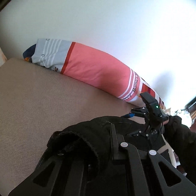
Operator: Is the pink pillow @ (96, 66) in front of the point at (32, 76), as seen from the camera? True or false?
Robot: False
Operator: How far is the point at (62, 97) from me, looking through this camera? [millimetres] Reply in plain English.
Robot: Measured from the camera, the point at (62, 97) is 295 mm away.
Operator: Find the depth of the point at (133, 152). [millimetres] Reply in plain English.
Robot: From the viewpoint of this photo, the point at (133, 152) is 64 mm away.
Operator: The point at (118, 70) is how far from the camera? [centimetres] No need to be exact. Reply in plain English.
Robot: The camera sees the point at (118, 70) at a depth of 41 cm.
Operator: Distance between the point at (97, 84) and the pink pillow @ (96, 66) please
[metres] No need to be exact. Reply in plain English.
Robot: The pink pillow @ (96, 66) lies at a distance from the point at (97, 84) of about 0.08 m.
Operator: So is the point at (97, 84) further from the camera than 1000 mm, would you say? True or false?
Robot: False
